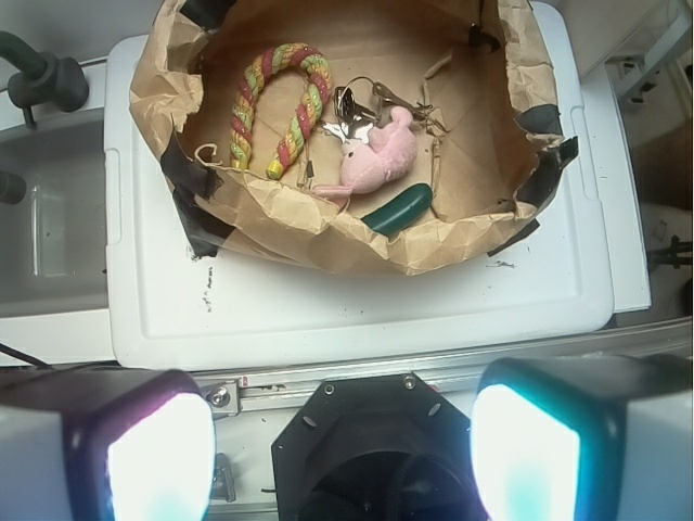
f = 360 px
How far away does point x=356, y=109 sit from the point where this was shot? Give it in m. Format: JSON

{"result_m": 0.302}

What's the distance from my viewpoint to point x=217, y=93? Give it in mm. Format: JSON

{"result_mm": 309}

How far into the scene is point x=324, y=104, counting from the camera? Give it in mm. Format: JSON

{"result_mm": 303}

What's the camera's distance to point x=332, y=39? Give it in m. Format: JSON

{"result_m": 0.312}

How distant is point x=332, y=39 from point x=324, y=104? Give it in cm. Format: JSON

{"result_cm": 6.6}

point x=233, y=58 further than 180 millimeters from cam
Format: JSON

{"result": true}

